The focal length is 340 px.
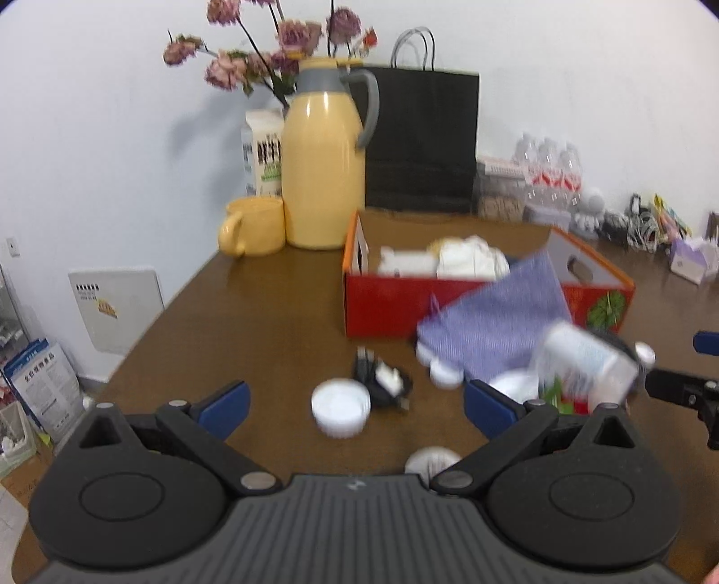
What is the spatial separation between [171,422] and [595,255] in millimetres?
474

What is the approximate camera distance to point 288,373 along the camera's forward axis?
28.0 centimetres

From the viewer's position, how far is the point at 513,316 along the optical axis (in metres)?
0.290

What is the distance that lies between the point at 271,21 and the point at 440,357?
772 mm

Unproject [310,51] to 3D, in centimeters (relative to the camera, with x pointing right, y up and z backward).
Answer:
(-7.8, 41.4, -44.4)

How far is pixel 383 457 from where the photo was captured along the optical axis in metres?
0.206

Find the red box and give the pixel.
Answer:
(382, 310)

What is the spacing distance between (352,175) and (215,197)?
428 millimetres

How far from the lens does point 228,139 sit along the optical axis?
2.239 feet

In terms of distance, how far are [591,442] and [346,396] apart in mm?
186

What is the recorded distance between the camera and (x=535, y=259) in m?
0.262

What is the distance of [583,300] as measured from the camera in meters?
0.288

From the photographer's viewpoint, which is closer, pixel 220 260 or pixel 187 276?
pixel 220 260

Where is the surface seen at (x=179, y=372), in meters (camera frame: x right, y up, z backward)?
(-0.163, -0.066, -0.272)

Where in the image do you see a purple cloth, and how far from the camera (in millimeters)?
[494,324], 293 millimeters

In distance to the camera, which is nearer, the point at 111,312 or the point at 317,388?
the point at 317,388

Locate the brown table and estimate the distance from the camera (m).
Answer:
(252, 324), 0.345 m

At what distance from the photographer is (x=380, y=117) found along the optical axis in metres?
0.574

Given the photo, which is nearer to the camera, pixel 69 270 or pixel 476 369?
pixel 476 369

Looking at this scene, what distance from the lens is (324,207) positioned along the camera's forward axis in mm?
505

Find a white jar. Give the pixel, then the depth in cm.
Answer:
[340, 407], 22.5 cm
